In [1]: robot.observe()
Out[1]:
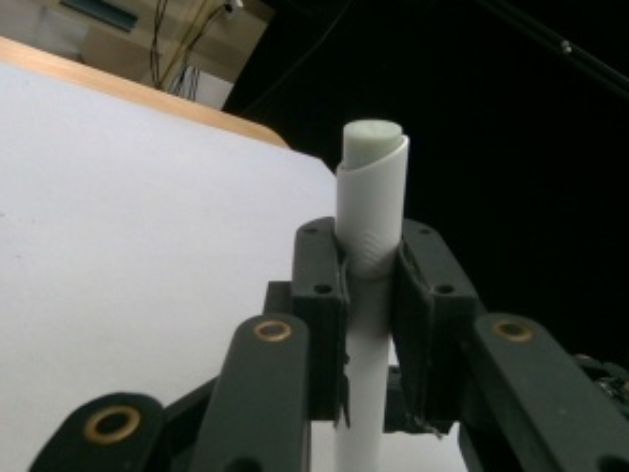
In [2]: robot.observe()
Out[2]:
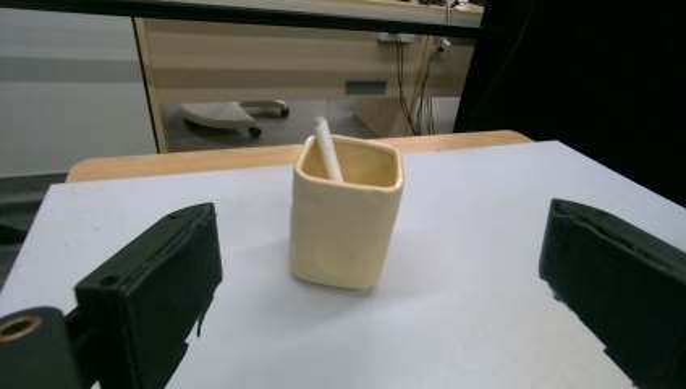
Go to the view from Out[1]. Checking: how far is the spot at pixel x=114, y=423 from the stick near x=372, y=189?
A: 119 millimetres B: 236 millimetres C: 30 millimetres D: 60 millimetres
D
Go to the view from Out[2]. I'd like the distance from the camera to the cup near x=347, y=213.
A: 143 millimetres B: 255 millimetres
B
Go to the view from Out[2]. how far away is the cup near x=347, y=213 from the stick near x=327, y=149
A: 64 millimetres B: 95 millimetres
A
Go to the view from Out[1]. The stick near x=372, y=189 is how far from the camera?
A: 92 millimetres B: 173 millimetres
A
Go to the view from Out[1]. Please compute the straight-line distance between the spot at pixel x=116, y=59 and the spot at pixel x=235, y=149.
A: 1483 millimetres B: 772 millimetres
A
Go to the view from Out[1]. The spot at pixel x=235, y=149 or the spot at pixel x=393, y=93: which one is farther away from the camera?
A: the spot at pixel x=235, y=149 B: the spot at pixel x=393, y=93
B
